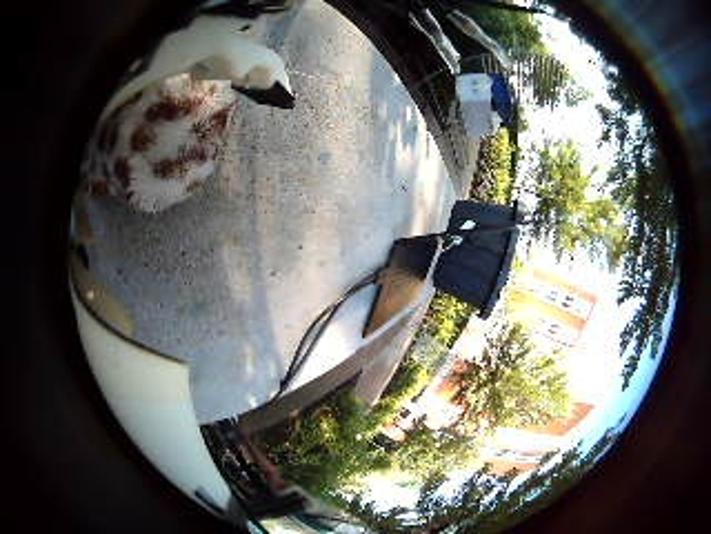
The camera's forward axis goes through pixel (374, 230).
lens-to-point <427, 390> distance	164.2 inches
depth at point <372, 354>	78.0 inches
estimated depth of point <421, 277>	21.8 inches
